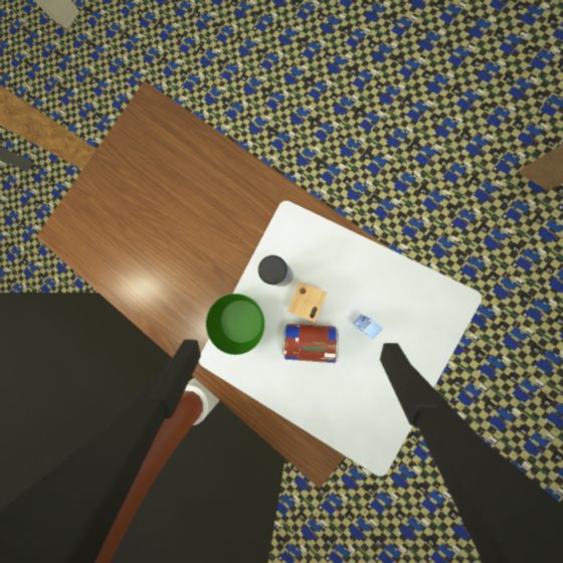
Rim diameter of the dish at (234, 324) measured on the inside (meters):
0.129
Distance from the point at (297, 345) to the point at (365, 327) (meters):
0.133
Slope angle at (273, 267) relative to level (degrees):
0
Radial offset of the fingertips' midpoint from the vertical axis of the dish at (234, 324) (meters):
0.160
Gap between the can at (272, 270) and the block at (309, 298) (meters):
0.021
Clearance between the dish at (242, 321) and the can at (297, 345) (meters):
0.041
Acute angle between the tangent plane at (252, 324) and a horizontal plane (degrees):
0
